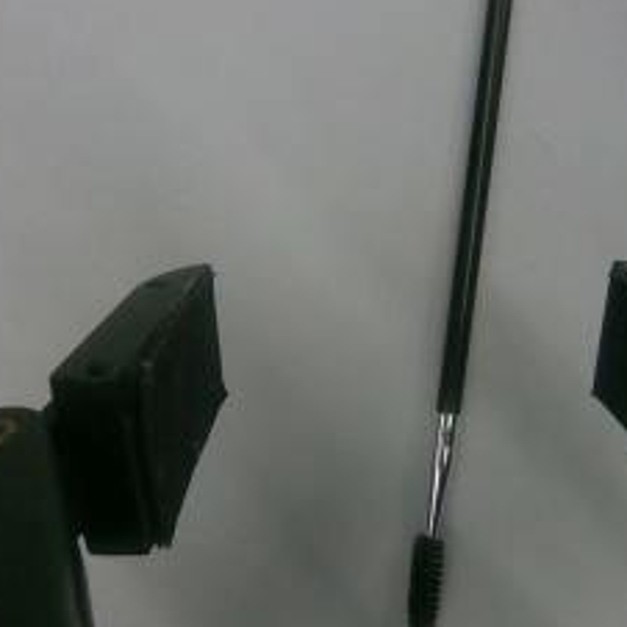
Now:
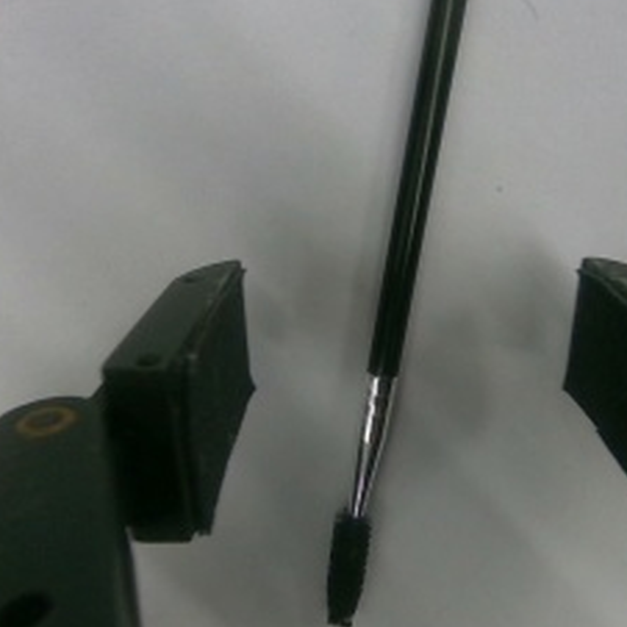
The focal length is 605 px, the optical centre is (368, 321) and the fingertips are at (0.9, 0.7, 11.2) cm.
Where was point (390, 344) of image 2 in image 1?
[455, 382]
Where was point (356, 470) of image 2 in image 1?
[429, 497]
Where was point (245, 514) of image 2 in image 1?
[319, 542]
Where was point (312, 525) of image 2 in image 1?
[392, 551]
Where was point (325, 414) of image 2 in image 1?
[399, 447]
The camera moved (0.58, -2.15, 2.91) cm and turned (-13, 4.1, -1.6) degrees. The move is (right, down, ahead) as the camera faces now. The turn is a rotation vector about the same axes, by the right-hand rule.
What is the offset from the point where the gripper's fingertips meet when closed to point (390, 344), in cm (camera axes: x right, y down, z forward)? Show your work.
Match in image 1: (455, 382)
Lens distortion: small
With the camera's turn undone = (455, 382) rotated by (13, -4.1, 1.6) degrees = (411, 246)
Parallax in y = 246 - 344 = -98 px
Pixels from centre = 246 - 321 = -75 px
Depth = (focal length * move down - pixels from centre * move ahead) / parallax = (605 * (-2.15) - (-75) * 2.91) / (-98) = (-1300.75 - (-218.25)) / (-98) = -1082.5 / (-98) = 11.0 cm
Right of the camera = (x - centre x) * depth / focal length = (390 - 368) * 11.0 / 605 = 0.4 cm
Down from the camera = (y - centre y) * depth / focal length = (344 - 321) * 11.0 / 605 = 0.4 cm
From the fingertips = (right, down, depth) - fingertips = (0.4, 0.4, 11.0) - (0.9, 0.7, 11.2) = (-0.5, -0.3, -0.2) cm
If I closed now, would that point be between the fingertips? yes
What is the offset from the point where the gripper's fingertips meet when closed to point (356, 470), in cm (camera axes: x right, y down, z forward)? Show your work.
Match in image 1: (429, 497)
Lens distortion: small
With the camera's turn undone = (429, 497) rotated by (13, -4.1, 1.6) degrees = (381, 356)
Parallax in y = 356 - 470 = -114 px
Pixels from centre = 356 - 321 = 35 px
Depth = (focal length * move down - pixels from centre * move ahead) / parallax = (605 * (-2.15) - 35 * 2.91) / (-114) = (-1300.75 - 101.85) / (-114) = -1402.6 / (-114) = 12.3 cm
Right of the camera = (x - centre x) * depth / focal length = (356 - 368) * 12.3 / 605 = -0.2 cm
Down from the camera = (y - centre y) * depth / focal length = (470 - 321) * 12.3 / 605 = 3.0 cm
From the fingertips = (right, down, depth) - fingertips = (-0.2, 3.0, 12.3) - (0.9, 0.7, 11.2) = (-1.1, 2.3, 1.1) cm
If I closed now, would that point be between the fingertips? no
